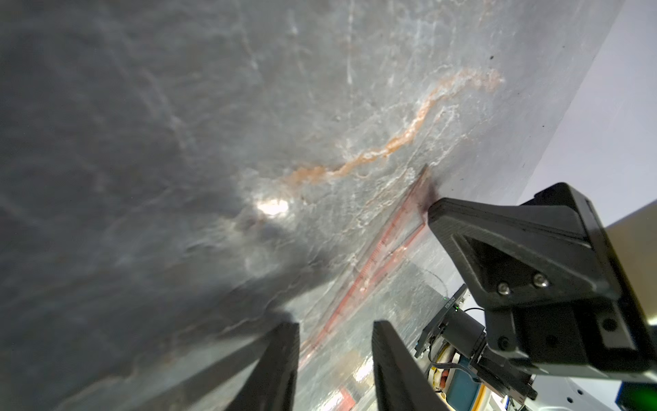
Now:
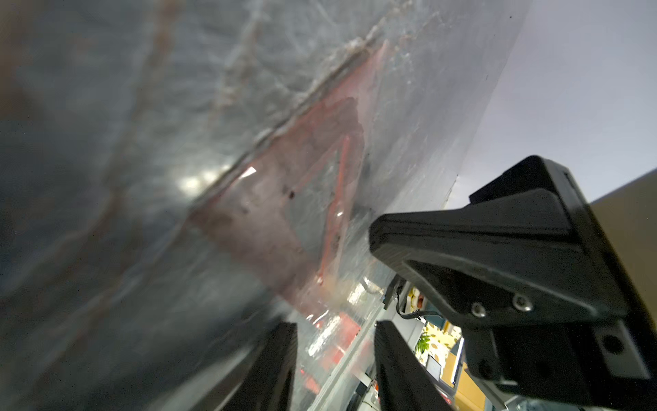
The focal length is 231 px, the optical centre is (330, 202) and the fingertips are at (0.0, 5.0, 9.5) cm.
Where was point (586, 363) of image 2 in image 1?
[587, 339]
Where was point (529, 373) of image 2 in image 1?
[539, 344]
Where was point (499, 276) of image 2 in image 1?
[525, 252]
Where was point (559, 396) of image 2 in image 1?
[562, 361]
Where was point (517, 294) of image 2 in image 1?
[537, 272]
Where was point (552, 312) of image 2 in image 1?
[562, 287]
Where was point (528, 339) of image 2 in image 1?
[542, 319]
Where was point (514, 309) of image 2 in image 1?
[533, 286]
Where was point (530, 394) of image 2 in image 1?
[539, 359]
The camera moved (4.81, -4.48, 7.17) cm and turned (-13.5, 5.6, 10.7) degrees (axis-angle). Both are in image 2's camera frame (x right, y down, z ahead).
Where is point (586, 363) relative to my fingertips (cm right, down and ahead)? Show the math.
Match in image 1: (587, 339)
Lens distortion: small
Corrected for the turn = (587, 339) rotated by (13.5, -5.6, -10.7) degrees = (538, 227)
Parallax in y = 227 - 363 = -136 px
Pixels from centre = 227 - 202 = 25 px
Depth = (focal length * move down - pixels from centre * move ahead) / parallax = (231 * (-4.48) - 25 * 7.17) / (-136) = (-1034.88 - 179.25) / (-136) = -1214.13 / (-136) = 8.9 cm
Right of the camera: about 9.9 cm
Down from the camera: about 5.8 cm
From the fingertips = (right, down, depth) - fingertips = (9.9, 5.8, 8.9) - (0.0, 5.0, 9.5) = (9.9, 0.8, -0.6) cm
Between the fingers? no
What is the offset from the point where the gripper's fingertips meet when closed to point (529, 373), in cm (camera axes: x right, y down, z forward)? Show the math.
Match in image 1: (539, 344)
Lens distortion: small
Corrected for the turn = (539, 344) rotated by (13.5, -5.6, -10.7) degrees = (500, 239)
Parallax in y = 239 - 373 = -134 px
Pixels from centre = 239 - 202 = 37 px
Depth = (focal length * move down - pixels from centre * move ahead) / parallax = (231 * (-4.48) - 37 * 7.17) / (-134) = (-1034.88 - 265.29) / (-134) = -1300.17 / (-134) = 9.7 cm
Right of the camera: about 8.4 cm
Down from the camera: about 6.7 cm
From the fingertips = (right, down, depth) - fingertips = (8.4, 6.7, 9.7) - (0.0, 5.0, 9.5) = (8.4, 1.7, 0.2) cm
Between the fingers? no
